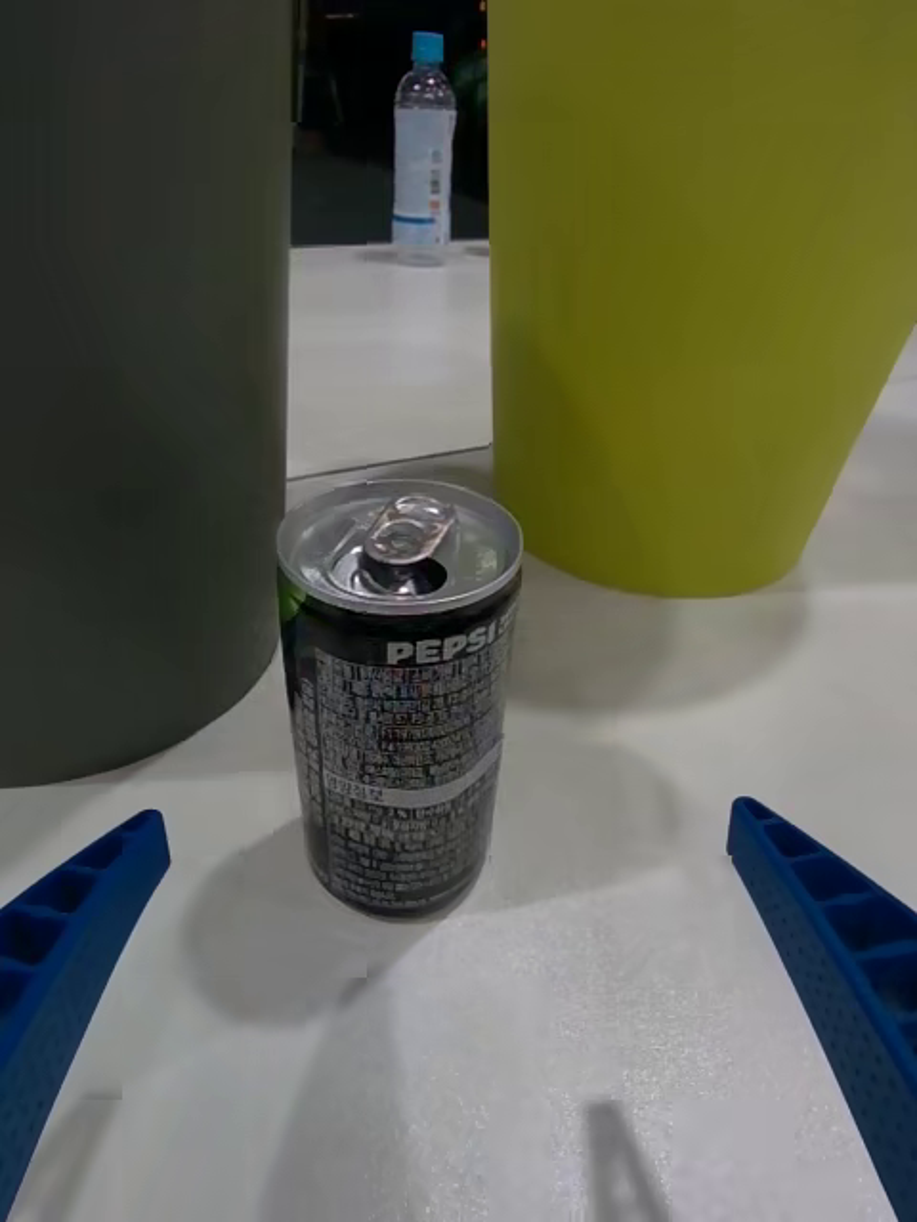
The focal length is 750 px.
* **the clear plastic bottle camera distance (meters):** 0.73
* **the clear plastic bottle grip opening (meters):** 0.06
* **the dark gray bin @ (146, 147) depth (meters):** 0.15
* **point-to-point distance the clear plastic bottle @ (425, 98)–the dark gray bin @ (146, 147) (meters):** 0.71
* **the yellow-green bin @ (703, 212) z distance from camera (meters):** 0.23
